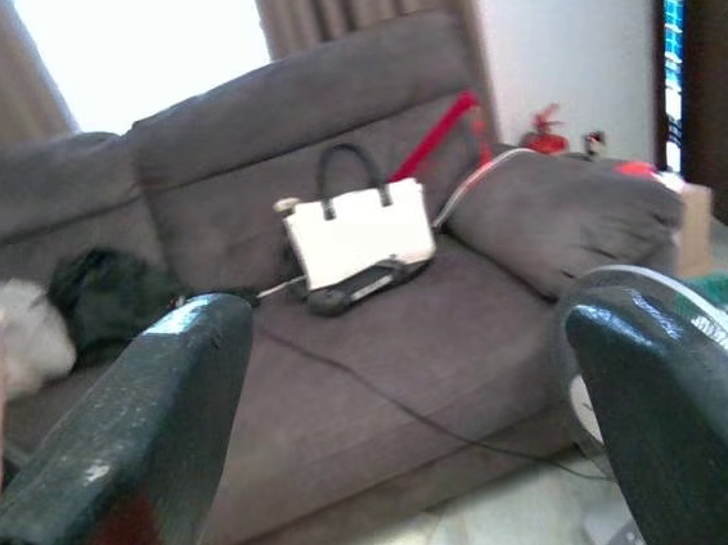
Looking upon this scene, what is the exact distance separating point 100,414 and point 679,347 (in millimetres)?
76

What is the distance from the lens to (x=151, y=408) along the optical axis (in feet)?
0.205

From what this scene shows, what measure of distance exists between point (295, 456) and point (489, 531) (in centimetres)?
44.6

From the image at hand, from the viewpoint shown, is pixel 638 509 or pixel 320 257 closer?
pixel 638 509

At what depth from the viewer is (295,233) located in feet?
3.651

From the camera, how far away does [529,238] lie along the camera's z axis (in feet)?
3.084

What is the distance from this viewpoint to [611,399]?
3.42 inches

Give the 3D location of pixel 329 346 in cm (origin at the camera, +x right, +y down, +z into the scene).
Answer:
(-6.1, 13.0, 92.7)

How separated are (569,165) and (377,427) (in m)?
0.640

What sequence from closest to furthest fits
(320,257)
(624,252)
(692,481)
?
(692,481)
(624,252)
(320,257)

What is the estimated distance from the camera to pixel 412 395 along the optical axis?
2.829 feet

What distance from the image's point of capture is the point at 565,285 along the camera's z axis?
85.5 cm

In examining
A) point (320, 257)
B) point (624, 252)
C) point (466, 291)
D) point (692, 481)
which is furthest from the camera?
point (320, 257)

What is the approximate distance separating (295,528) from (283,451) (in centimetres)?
19.7

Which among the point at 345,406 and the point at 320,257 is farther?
the point at 320,257

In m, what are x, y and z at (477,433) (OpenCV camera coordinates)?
(0.198, 0.282, 0.907)

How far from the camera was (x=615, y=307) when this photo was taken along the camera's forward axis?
0.291 feet

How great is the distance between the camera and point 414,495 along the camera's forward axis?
977 millimetres

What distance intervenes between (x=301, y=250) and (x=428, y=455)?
1.588ft

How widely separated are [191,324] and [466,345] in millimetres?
834

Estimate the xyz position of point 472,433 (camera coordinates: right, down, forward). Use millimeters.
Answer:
(188, 280, 902)

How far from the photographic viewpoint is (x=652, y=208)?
0.865 meters

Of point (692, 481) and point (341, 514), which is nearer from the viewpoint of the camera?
point (692, 481)
